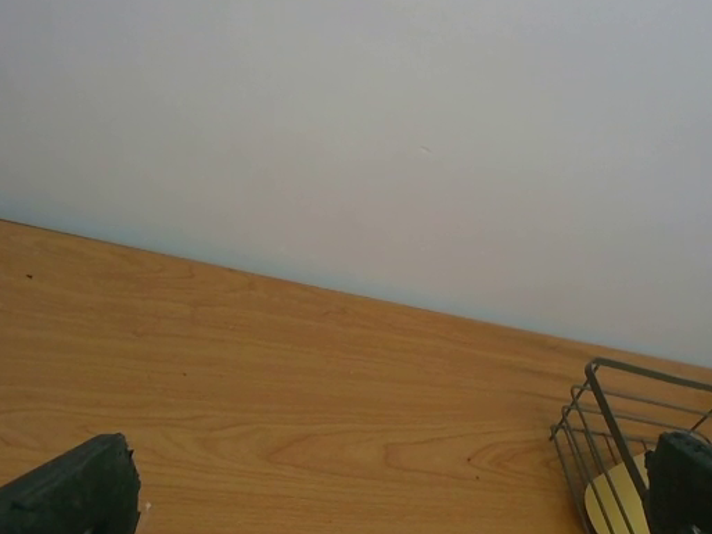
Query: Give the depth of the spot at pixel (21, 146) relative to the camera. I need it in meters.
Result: Around 0.472 meters.
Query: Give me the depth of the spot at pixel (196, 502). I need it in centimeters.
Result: Around 38.8 centimeters.
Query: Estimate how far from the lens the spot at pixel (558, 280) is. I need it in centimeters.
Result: Around 67.4 centimeters.
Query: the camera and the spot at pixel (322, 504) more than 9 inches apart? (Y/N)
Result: Y.
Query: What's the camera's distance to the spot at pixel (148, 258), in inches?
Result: Around 21.2 inches.
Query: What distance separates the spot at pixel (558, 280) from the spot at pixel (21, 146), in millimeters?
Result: Around 591 millimeters.
